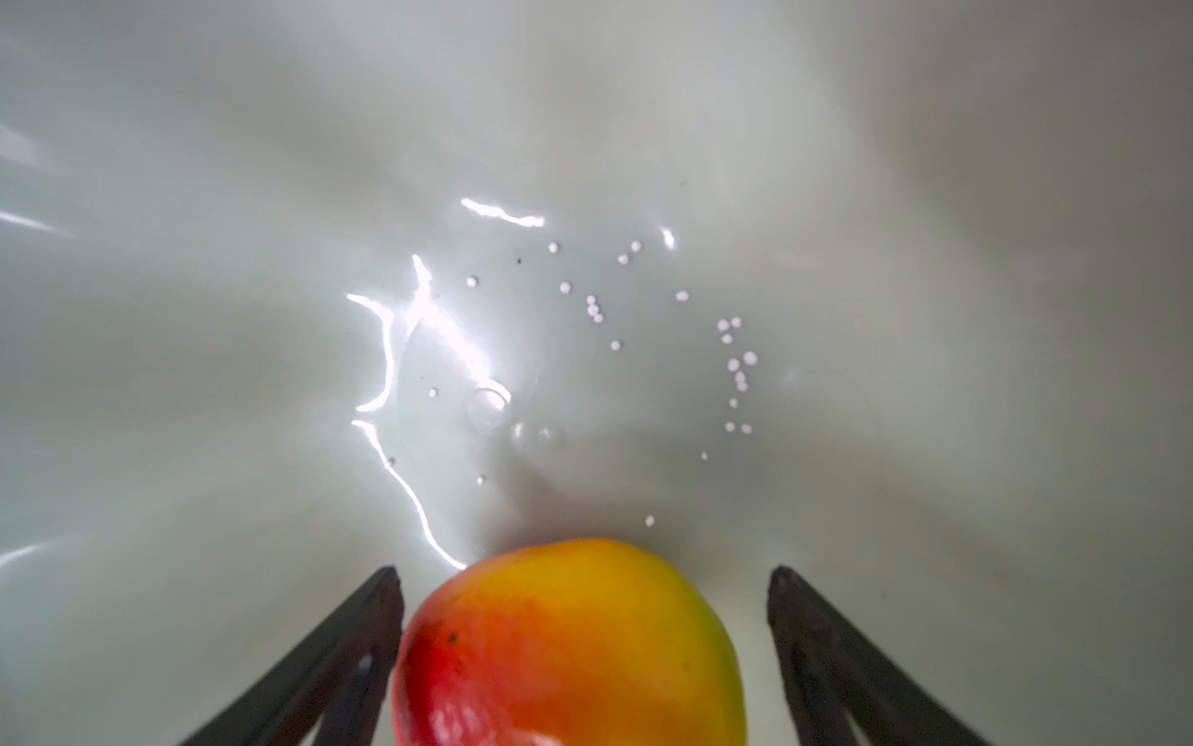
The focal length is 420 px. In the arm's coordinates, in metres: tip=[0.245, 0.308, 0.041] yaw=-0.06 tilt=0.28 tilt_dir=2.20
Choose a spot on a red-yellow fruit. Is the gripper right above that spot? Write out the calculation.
Red-yellow fruit: pixel (569, 646)
Spot straight below the gripper: (575, 591)
Error right in the picture ≈ 0.002 m
Error up in the picture ≈ 0.002 m
Picture right, in the arm's axes = (cos(yaw), sin(yaw)) = (cos(-0.06), sin(-0.06)) = (0.998, -0.060)
Picture up, in the arm's axes = (-sin(yaw), cos(yaw)) = (0.060, 0.998)
Move = error right × picture right + error up × picture up = 0.002 × (0.998, -0.060) + 0.002 × (0.060, 0.998) = (0.002, 0.002) m
Target = tip + move = (0.245, 0.308) + (0.002, 0.002) = (0.247, 0.310) m
Distance to move = √(0.002² + 0.002²) = 0.003 m
Lined up (within 0.02 m)? 0.003 < 0.02, so yes
